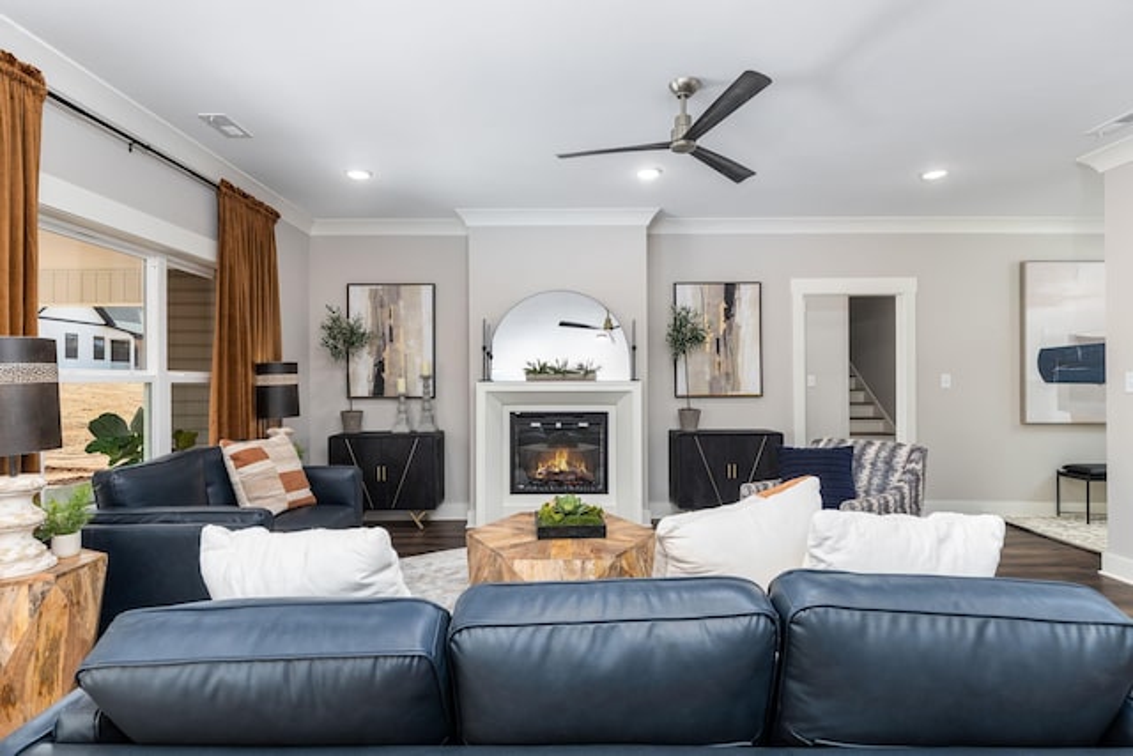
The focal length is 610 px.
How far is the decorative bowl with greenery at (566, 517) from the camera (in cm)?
269.5
